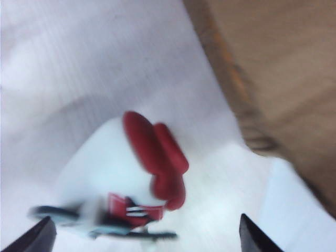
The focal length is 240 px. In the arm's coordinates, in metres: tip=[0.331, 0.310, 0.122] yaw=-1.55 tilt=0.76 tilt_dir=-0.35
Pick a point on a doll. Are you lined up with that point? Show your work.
Doll: at (123, 178)
Going straight down, the gripper lands at: (138, 207)
Gap right in the picture ≈ -0.008 m
Gap up in the picture ≈ 0.013 m
Picture right, in the arm's axes = (cos(yaw), sin(yaw)) = (cos(-1.55), sin(-1.55)) = (0.021, -1.000)
Picture up, in the arm's axes = (-sin(yaw), cos(yaw)) = (1.000, 0.021)
Move = gap right × picture right + gap up × picture up = -0.008 × (0.021, -1.000) + 0.013 × (1.000, 0.021) = (0.013, 0.008) m
New position = tip + move = (0.331, 0.310) + (0.013, 0.008) = (0.344, 0.318) m
Length of the move = √(0.013² + 0.008²) = 0.015 m
Lined up (within 0.02 m)? 0.015 < 0.02, so yes
